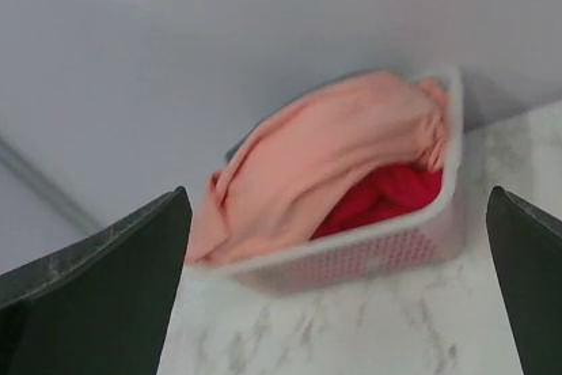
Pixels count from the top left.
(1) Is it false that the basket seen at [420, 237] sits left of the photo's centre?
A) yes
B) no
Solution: A
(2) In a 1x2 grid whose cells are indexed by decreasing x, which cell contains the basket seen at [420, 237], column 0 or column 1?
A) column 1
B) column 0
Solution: B
